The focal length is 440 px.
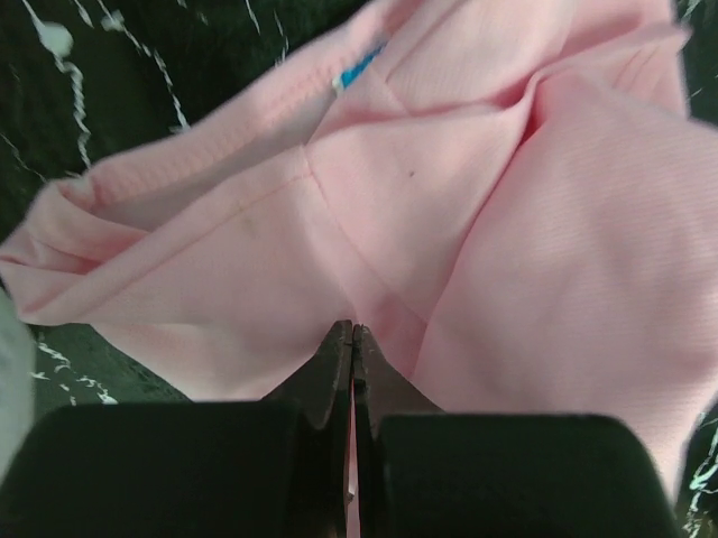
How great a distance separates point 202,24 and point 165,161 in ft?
0.128

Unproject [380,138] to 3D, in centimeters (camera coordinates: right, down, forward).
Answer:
(0.6, -3.9, 12.6)

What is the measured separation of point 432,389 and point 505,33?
10.7cm

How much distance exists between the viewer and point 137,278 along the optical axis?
124 millimetres

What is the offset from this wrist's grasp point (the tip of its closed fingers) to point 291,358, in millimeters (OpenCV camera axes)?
(-23, 11, 5)

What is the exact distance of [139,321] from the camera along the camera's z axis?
0.423ft

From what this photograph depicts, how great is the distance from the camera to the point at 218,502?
30mm

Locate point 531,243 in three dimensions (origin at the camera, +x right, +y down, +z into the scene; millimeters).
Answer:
(49, -8, 125)

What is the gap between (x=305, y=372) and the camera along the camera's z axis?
10.0cm

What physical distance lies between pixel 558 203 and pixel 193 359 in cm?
12.1

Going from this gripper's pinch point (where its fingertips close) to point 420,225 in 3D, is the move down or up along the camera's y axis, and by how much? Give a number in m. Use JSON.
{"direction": "up", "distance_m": 0.035}

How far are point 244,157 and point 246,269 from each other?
3.5cm

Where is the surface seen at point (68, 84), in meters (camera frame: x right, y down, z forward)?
(-0.078, -0.050, 0.116)

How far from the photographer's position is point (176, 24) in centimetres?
11.6

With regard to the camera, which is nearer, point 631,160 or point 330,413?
point 330,413

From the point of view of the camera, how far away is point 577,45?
0.445 feet

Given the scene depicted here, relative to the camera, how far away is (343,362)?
4.27 inches

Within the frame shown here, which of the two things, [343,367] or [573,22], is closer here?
[343,367]

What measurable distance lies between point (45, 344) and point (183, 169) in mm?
77

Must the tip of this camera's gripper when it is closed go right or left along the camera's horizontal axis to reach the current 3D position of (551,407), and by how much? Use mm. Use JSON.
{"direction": "right", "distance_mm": 54}

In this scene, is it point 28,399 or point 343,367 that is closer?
point 343,367

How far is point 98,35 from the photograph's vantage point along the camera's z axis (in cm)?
11.3

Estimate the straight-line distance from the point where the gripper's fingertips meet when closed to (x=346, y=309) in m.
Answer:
0.009

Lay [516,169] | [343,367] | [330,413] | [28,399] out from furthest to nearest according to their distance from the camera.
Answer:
1. [28,399]
2. [516,169]
3. [343,367]
4. [330,413]

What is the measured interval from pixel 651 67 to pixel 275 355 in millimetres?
156

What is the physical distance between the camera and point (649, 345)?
0.110 metres

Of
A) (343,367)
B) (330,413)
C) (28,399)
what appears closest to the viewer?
(330,413)
